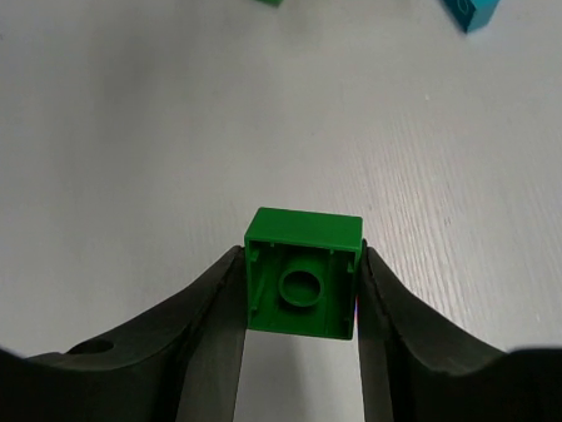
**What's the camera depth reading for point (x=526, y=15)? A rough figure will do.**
~14 inches.

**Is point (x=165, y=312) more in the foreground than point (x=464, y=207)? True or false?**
True.

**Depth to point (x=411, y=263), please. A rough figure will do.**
~13 inches.

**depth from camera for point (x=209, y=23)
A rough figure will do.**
~15 inches.

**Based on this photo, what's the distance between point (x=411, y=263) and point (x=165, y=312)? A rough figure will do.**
~10 inches.

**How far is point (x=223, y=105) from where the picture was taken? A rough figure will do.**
~14 inches.

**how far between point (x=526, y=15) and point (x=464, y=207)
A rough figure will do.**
~6 inches.

